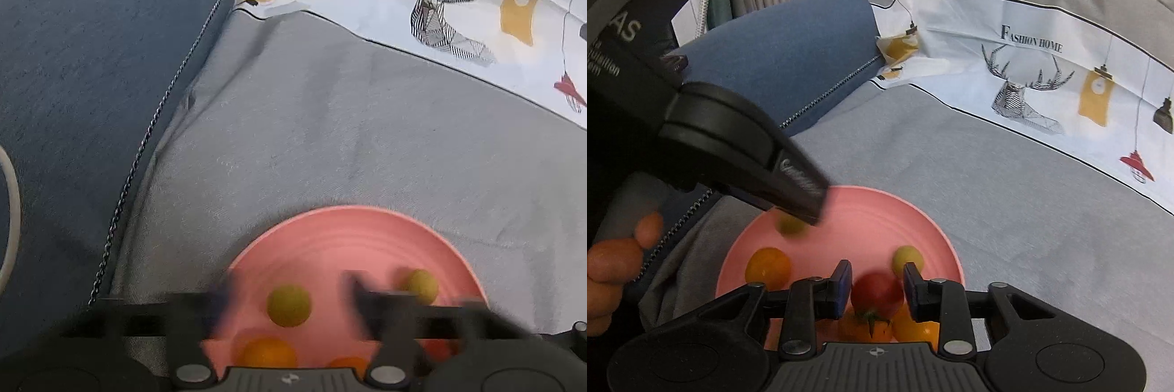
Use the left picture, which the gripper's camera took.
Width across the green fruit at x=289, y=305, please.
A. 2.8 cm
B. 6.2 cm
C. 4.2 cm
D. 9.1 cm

A.

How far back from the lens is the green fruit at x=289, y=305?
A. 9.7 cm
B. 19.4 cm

B.

